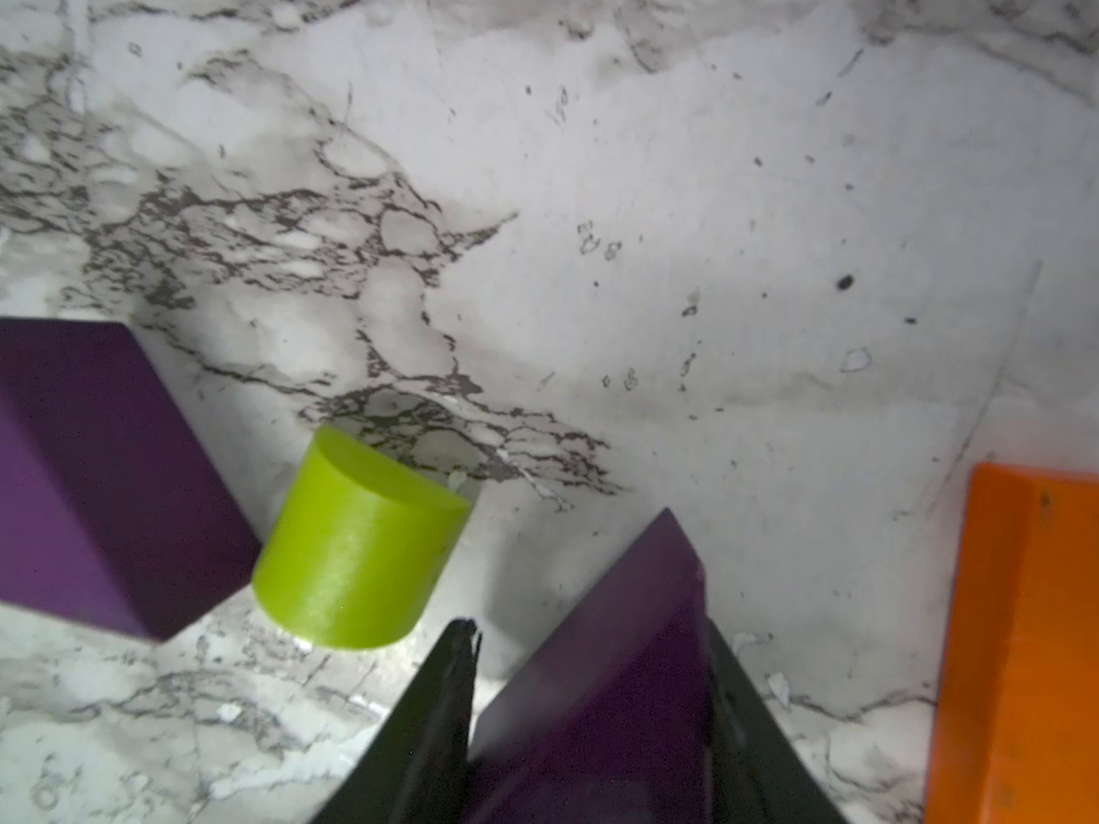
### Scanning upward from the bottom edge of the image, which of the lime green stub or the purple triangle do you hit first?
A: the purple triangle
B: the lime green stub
A

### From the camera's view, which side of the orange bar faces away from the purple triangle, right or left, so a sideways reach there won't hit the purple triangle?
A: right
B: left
A

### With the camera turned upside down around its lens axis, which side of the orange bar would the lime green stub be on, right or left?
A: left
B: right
B

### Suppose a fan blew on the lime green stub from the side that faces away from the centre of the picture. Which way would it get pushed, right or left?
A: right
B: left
A

